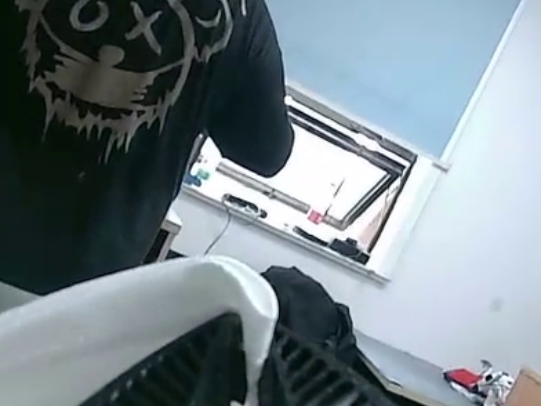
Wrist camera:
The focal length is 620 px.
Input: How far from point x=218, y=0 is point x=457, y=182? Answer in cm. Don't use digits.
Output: One hundred ninety centimetres.
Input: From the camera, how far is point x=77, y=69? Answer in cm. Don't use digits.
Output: Seventy-four centimetres.
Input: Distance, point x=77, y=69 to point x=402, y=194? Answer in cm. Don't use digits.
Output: One hundred eighty-eight centimetres.
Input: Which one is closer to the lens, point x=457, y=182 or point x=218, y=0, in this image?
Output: Point x=218, y=0.
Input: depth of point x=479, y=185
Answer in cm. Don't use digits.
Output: Two hundred forty-nine centimetres.
